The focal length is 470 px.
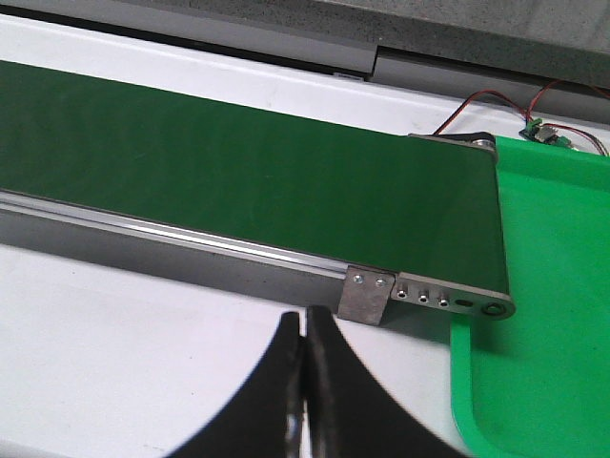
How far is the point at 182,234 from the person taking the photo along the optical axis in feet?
1.090

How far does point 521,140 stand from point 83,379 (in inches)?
17.60

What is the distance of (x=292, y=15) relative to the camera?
528 millimetres

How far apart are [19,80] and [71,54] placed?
0.175m

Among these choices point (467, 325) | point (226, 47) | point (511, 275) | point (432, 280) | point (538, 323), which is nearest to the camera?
point (432, 280)

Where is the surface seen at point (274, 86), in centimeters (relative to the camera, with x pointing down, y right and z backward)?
(-15.8, -3.3, -56.4)

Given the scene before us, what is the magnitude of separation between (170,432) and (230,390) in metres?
0.046

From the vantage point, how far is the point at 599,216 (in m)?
0.461

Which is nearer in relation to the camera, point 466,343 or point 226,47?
point 466,343

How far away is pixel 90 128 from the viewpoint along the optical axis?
38.8 cm

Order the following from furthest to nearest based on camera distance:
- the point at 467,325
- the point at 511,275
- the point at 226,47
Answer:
the point at 226,47 > the point at 511,275 > the point at 467,325

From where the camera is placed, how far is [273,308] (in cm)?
37.3

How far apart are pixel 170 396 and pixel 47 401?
3.13 inches

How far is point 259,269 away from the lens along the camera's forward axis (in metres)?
0.344

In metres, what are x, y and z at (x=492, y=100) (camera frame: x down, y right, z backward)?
(-0.141, 0.229, -0.568)

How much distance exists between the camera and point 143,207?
0.339 m

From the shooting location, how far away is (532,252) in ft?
1.393

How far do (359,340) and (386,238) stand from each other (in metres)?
0.084

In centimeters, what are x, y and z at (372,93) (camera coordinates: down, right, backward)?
(-15.1, 8.5, -57.0)

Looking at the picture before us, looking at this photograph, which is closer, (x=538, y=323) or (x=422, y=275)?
(x=422, y=275)

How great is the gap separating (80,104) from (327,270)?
25.9 centimetres

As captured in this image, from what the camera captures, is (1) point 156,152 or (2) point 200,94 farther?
(2) point 200,94

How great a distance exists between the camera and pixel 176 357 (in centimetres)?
34.0
